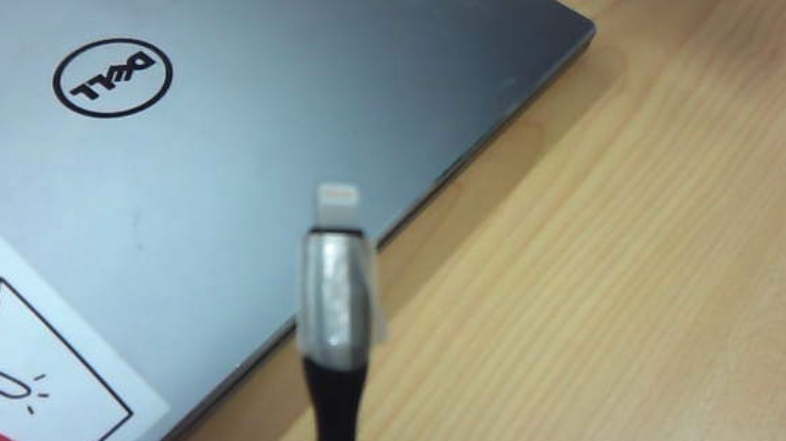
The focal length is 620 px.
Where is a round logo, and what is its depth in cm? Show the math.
Location: (115, 77)
Opposite edges: (53, 78), (171, 78)
Span in pixels = 171 - 53 = 118 px
Physical span: about 4.0 cm
Distance from the camera = focal length * physical span / span in pixels = 620 * 4.0 / 118 = 21.0 cm
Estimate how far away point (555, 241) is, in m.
0.230
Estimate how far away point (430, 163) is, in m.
0.221
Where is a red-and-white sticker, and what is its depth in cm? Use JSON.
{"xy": [48, 403], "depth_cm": 16.3}
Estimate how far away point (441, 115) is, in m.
0.234
